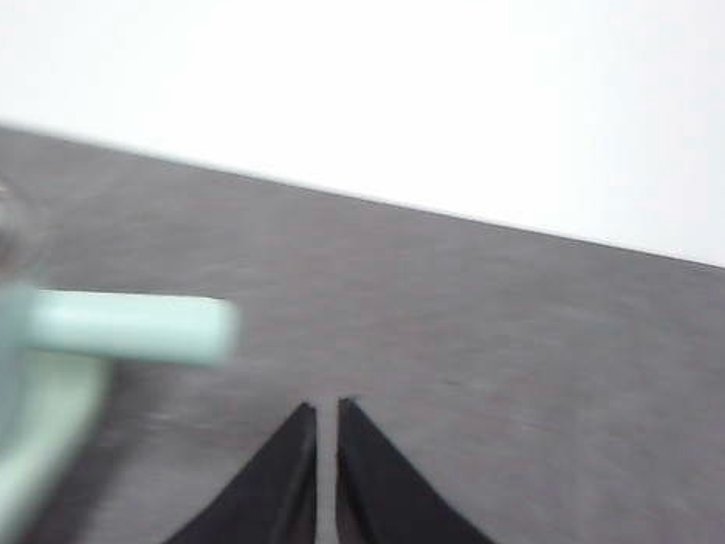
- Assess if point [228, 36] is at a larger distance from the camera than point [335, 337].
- yep
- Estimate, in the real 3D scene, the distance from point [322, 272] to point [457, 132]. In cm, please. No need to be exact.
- 22 cm
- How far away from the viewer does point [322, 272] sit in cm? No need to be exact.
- 59 cm
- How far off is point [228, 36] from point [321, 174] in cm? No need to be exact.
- 17 cm
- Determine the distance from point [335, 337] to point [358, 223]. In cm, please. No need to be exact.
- 20 cm
